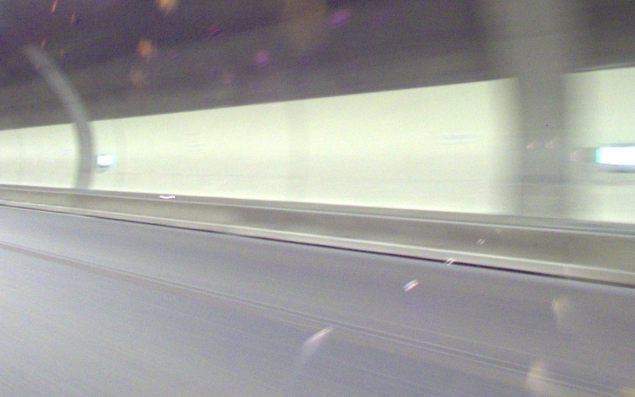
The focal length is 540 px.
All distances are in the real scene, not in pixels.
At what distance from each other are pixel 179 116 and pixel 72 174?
856 centimetres

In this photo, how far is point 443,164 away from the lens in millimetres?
13277

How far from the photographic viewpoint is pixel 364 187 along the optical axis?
14.6 m

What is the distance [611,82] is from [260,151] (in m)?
9.99

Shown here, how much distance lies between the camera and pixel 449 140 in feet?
43.1

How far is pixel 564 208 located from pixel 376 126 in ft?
16.4

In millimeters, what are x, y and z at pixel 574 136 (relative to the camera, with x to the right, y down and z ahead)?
(5343, -1281, 11418)

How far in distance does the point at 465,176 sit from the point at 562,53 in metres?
3.36

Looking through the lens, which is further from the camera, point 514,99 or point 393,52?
point 393,52

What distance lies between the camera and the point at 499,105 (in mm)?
12234

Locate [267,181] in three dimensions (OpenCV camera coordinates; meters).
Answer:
(-1.59, -0.55, 16.97)

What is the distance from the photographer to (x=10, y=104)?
27191 millimetres

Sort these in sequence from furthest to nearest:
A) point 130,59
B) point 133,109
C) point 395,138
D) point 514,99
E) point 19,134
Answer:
point 19,134 → point 133,109 → point 130,59 → point 395,138 → point 514,99

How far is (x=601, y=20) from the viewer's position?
10.3 m

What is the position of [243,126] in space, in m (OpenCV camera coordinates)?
(-2.44, -2.29, 17.53)

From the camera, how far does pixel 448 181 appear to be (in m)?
13.1

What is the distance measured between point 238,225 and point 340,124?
240 inches

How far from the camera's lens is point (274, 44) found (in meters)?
15.1

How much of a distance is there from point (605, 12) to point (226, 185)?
12.0 meters

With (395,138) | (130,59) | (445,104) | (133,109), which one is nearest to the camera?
(445,104)

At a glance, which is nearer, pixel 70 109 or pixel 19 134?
pixel 70 109

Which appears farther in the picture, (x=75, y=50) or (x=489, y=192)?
(x=75, y=50)

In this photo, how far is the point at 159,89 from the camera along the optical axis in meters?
19.4
